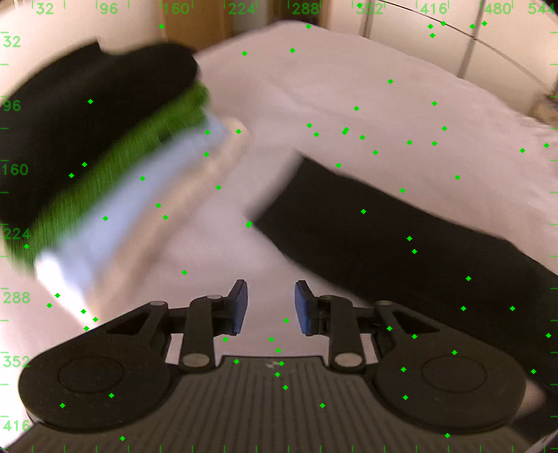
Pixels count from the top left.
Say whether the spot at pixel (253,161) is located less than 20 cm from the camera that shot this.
No
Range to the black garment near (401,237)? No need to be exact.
27 cm, roughly.
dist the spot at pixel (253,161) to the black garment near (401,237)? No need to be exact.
Somewhere around 21 cm.
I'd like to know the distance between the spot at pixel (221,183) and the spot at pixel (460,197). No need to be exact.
About 36 cm, straight-line.
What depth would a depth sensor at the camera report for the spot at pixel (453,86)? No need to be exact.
62 cm from the camera.
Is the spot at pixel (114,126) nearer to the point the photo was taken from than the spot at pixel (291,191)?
Yes
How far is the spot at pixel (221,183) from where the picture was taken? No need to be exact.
That's 31 cm.
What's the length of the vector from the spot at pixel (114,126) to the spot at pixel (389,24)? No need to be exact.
That's roughly 185 cm.
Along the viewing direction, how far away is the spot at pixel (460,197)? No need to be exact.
34 cm from the camera.
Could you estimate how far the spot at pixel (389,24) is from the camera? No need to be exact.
About 121 cm from the camera.
